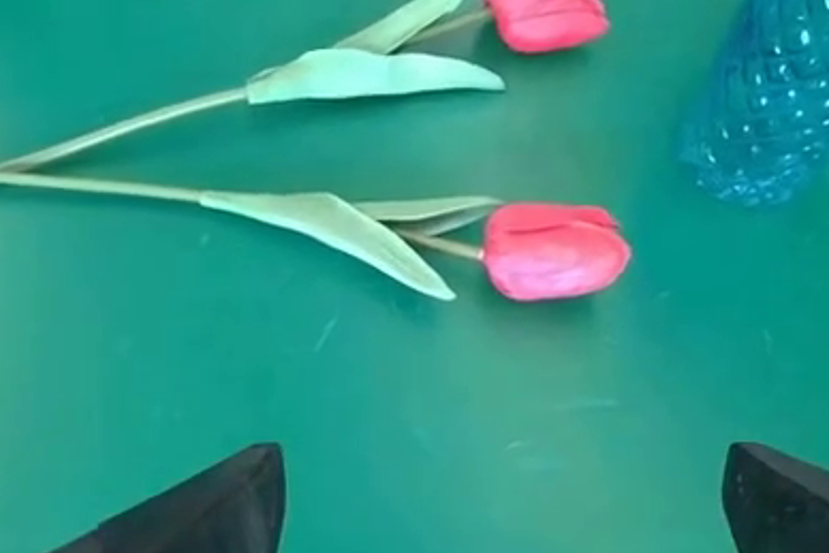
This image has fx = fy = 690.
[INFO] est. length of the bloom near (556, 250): 48mm.
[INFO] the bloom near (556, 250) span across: 31mm.
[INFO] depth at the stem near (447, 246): 256mm.
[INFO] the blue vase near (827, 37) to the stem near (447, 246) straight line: 135mm.
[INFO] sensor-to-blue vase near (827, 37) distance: 204mm.
